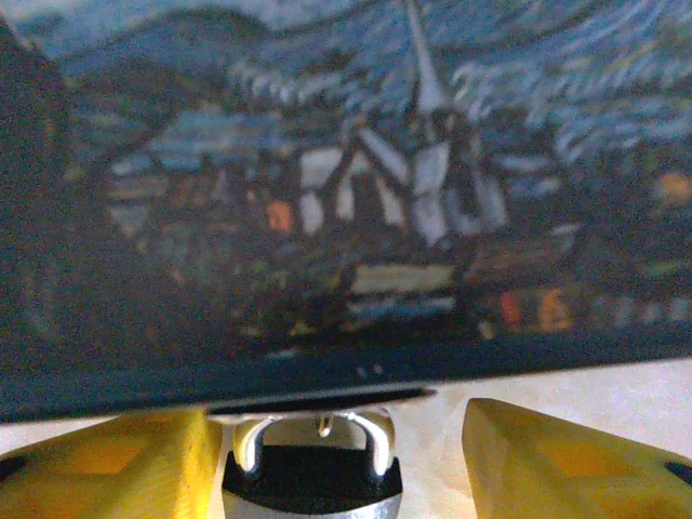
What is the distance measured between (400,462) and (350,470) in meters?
0.015

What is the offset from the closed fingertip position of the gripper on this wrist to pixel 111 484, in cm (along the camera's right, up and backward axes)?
(-3.2, 0.4, 3.6)

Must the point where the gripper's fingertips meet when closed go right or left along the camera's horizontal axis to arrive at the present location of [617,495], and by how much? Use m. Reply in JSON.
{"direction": "right", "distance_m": 0.038}

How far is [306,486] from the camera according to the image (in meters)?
0.084

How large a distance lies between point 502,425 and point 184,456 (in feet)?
0.187

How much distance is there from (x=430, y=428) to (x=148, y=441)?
0.206ft

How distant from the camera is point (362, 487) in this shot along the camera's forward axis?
0.088 m

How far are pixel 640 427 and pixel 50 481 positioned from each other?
123mm

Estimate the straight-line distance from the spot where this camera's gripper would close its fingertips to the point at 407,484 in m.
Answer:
0.023

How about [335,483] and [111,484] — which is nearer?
[111,484]

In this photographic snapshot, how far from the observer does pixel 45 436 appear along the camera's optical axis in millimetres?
100

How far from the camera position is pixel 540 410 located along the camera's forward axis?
10.3 centimetres

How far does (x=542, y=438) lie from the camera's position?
2.82 inches

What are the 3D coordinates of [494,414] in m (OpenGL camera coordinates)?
(0.030, -0.029, -0.081)

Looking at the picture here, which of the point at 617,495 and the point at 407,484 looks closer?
the point at 617,495

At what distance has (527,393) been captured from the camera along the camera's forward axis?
4.10 inches

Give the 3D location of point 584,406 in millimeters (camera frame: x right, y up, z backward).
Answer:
(61, -35, -104)

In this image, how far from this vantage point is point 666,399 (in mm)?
105

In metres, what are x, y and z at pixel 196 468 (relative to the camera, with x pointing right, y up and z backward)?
(-0.027, -0.039, -0.081)

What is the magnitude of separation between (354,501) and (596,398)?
0.215 feet

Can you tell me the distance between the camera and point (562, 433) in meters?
0.073

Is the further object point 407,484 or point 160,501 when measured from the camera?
point 407,484

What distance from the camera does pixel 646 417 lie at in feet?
0.340

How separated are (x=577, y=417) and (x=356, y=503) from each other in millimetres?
59
